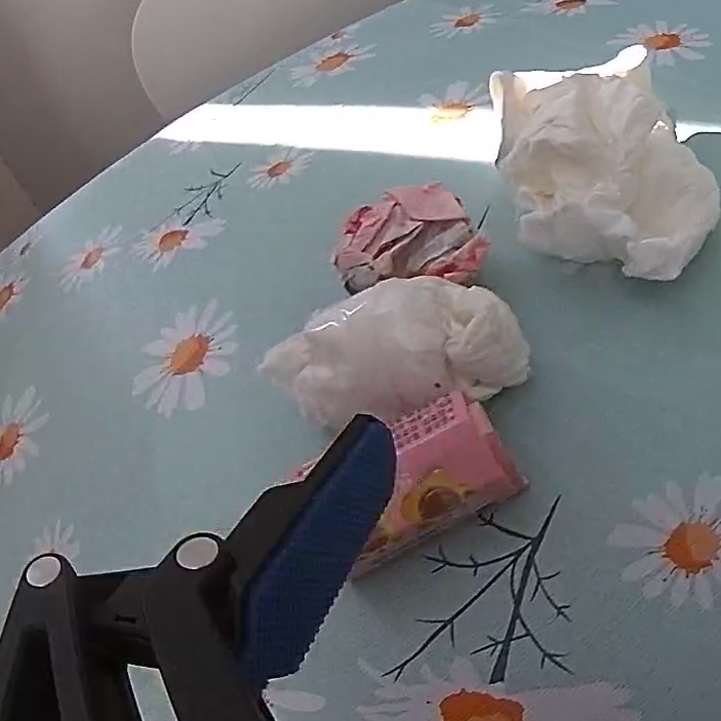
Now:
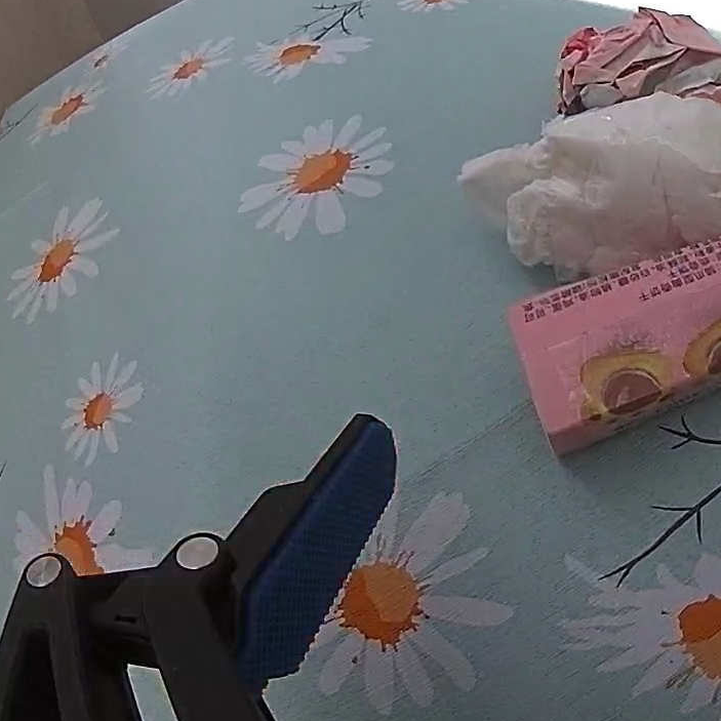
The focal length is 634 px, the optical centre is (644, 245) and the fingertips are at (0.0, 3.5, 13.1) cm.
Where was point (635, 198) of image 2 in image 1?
[368, 377]
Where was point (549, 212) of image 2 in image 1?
[316, 392]
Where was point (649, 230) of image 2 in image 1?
[385, 400]
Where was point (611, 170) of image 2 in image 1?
[347, 357]
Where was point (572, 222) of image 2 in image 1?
[334, 398]
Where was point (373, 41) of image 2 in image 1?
[228, 222]
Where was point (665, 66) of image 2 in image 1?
[406, 243]
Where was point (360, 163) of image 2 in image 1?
[215, 345]
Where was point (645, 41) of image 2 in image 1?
[391, 223]
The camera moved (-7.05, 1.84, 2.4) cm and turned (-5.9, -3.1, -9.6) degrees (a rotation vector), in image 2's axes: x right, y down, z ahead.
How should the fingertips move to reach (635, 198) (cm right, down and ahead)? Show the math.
Same point in image 1: (368, 377)
Lens distortion: too large to triangulate
Depth ≈ 14.6 cm
Right of the camera = (x − centre x) × depth ÷ focal length = (635 − 644) × 14.6 ÷ 634 = -0.2 cm
Down from the camera = (y − centre y) × depth ÷ focal length = (198 − 245) × 14.6 ÷ 634 = -1.1 cm
Offset = (right, down, depth) − fingertips = (-0.2, -1.1, 14.6) − (0.0, 3.5, 13.1) = (-0.2, -4.6, 1.5) cm
If I closed now, would that point be between the fingertips? no
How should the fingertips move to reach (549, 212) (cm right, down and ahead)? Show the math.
Same point in image 1: (316, 392)
Lens distortion: too large to triangulate
Depth ≈ 15.3 cm
Right of the camera = (x − centre x) × depth ÷ focal length = (549 − 644) × 15.3 ÷ 634 = -2.3 cm
Down from the camera = (y − centre y) × depth ÷ focal length = (212 − 245) × 15.3 ÷ 634 = -0.8 cm
Offset = (right, down, depth) − fingertips = (-2.3, -0.8, 15.3) − (0.0, 3.5, 13.1) = (-2.3, -4.3, 2.2) cm
If I closed now, would that point be between the fingertips? no
